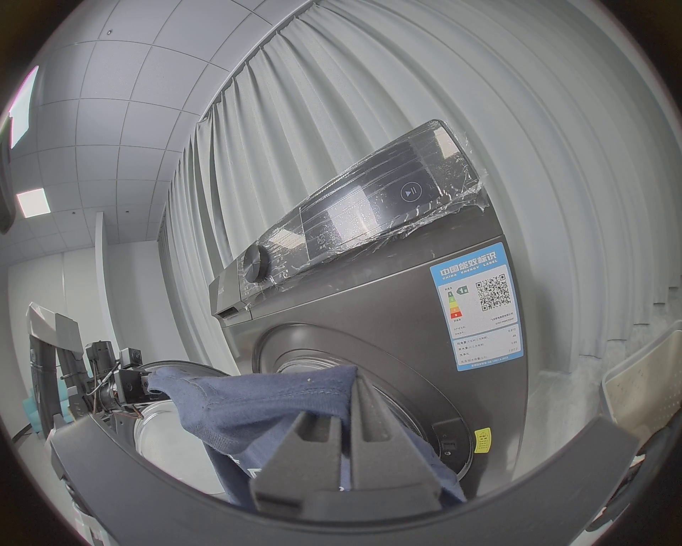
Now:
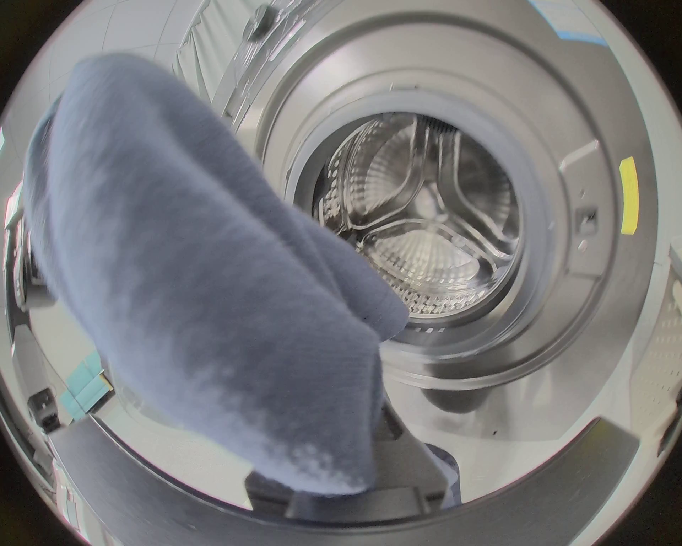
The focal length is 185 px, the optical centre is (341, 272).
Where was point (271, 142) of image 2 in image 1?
[267, 343]
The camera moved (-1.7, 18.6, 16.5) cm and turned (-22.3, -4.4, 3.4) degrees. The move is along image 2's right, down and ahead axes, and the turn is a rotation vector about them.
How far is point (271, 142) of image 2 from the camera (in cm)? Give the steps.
In image 1: (267, 343)
Lens distortion: too large to triangulate
Estimated depth: about 21.1 cm
